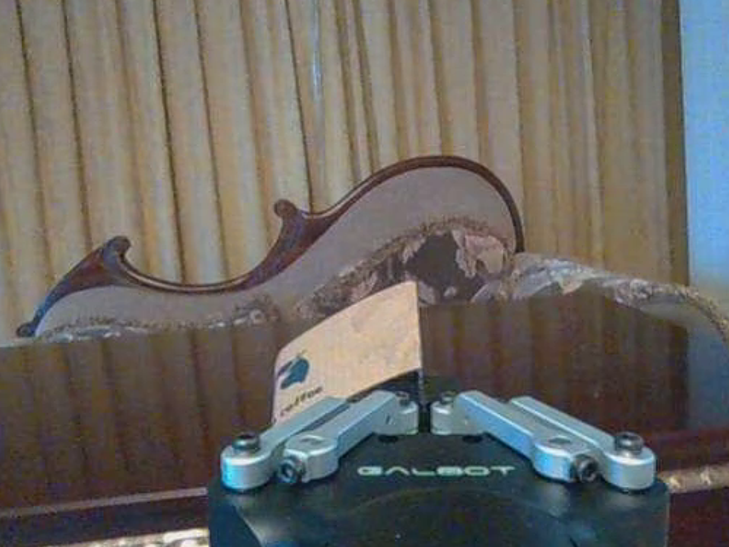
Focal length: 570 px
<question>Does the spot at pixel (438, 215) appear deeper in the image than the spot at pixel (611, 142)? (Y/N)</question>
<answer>N</answer>
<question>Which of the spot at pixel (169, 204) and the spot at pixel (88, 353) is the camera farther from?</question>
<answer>the spot at pixel (169, 204)</answer>
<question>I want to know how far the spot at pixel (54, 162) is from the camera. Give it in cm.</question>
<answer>234 centimetres</answer>
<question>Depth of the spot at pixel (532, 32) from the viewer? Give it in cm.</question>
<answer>240 centimetres</answer>
